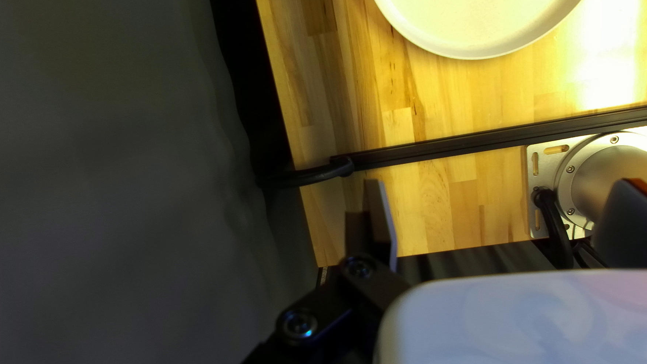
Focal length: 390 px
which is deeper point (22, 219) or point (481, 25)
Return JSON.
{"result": "point (481, 25)"}
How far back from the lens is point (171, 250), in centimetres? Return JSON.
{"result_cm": 39.4}
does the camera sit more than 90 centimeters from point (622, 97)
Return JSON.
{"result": false}
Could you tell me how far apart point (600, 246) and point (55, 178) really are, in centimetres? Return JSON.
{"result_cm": 32.6}
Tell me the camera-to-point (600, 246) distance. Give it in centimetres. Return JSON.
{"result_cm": 14.5}
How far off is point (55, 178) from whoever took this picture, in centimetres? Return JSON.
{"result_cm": 28.2}
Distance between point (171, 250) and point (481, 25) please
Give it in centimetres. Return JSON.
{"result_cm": 40.5}
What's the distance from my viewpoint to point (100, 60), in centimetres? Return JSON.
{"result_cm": 34.2}
